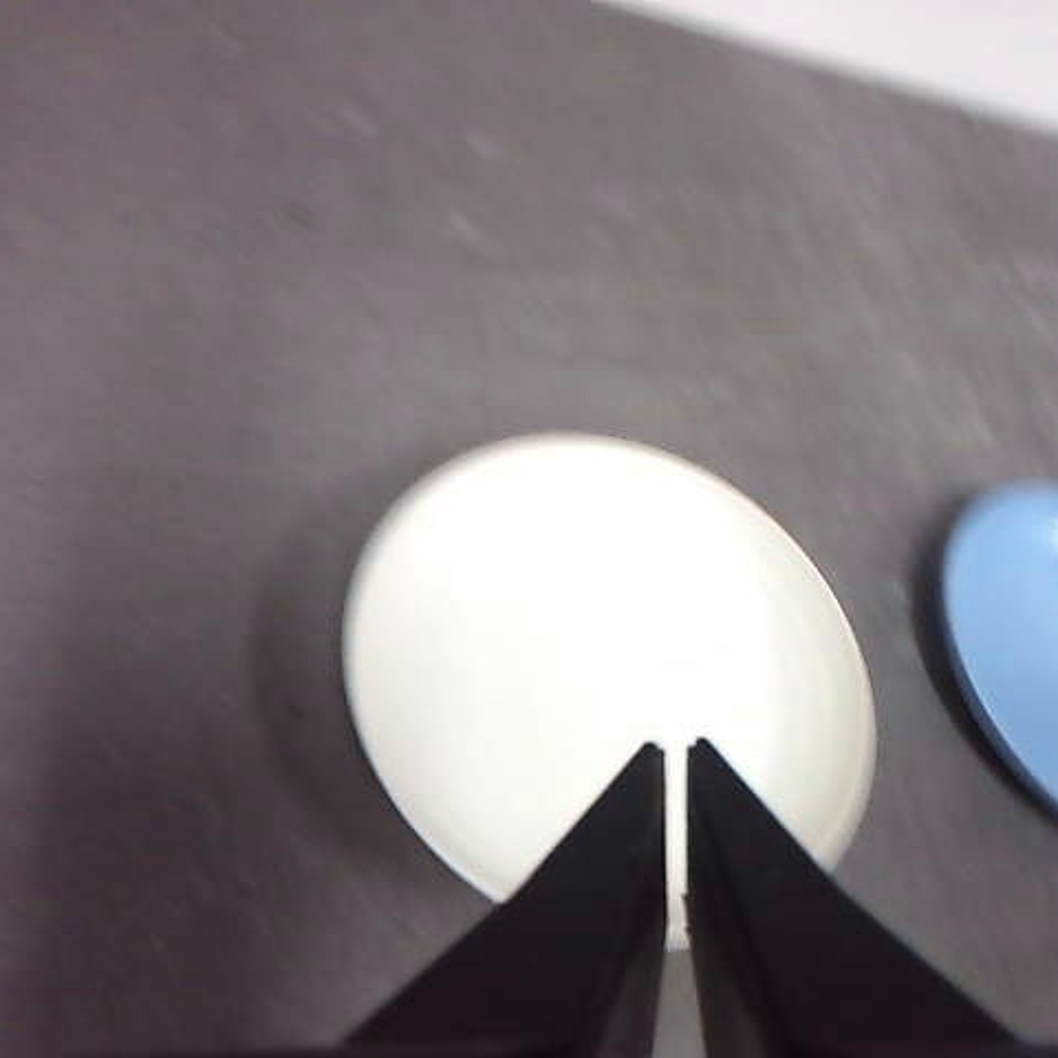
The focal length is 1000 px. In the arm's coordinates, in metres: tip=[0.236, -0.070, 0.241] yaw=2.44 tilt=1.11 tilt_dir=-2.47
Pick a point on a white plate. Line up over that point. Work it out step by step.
White plate: pixel (598, 640)
Where the gripper would land: below the image
Error right in the image ≈ 0.046 m
Error up in the image ≈ 0.167 m
Image right, in the arm's axes = (cos(yaw), sin(yaw)) = (cos(2.44), sin(2.44)) = (-0.764, 0.645)
Image up, in the arm's axes = (-sin(yaw), cos(yaw)) = (-0.645, -0.764)
Move = error right × image right + error up × image up = 0.046 × (-0.764, 0.645) + 0.167 × (-0.645, -0.764) = (-0.143, -0.098) m
Goal = tip + move = (0.236, -0.070) + (-0.143, -0.098) = (0.093, -0.168) m
Length of the move = √((-0.143)² + (-0.098)²) = 0.173 m
Lined up before the move (within 0.02 m)? 0.173 ≥ 0.02, so no
